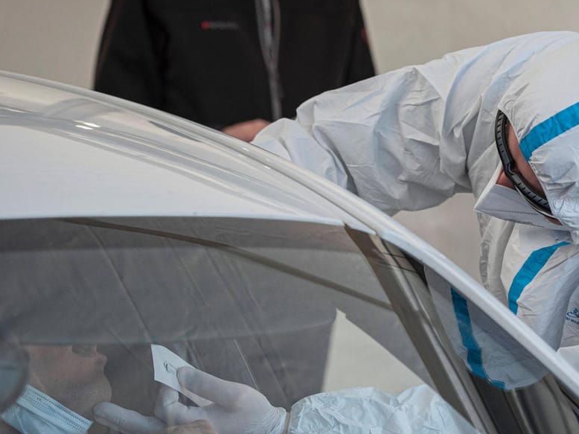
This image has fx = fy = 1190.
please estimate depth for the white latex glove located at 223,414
114.3 centimetres

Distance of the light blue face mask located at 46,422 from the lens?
110.2 centimetres

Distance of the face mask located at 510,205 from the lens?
167.1 centimetres

